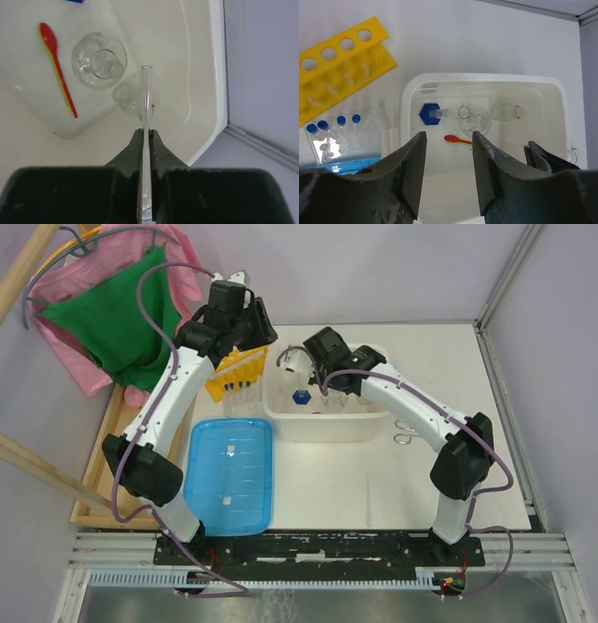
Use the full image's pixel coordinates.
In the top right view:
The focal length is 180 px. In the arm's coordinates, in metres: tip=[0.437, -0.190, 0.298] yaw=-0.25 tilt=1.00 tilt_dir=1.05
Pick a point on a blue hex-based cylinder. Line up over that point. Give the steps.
Blue hex-based cylinder: at (430, 114)
Spot straight below the gripper: (401, 128)
Error right in the image ≈ 0.062 m
Error up in the image ≈ 0.031 m
Image right, in the arm's axes = (cos(yaw), sin(yaw)) = (cos(-0.25), sin(-0.25)) = (0.969, -0.247)
Image up, in the arm's axes = (-sin(yaw), cos(yaw)) = (0.247, 0.969)
Move = error right × image right + error up × image up = 0.062 × (0.969, -0.247) + 0.031 × (0.247, 0.969) = (0.068, 0.015) m
New position = tip + move = (0.437, -0.190) + (0.068, 0.015) = (0.505, -0.175) m
Distance to move = √(0.068² + 0.015²) = 0.070 m
Already lined up (within 0.02 m)? 0.070 ≥ 0.02, so no
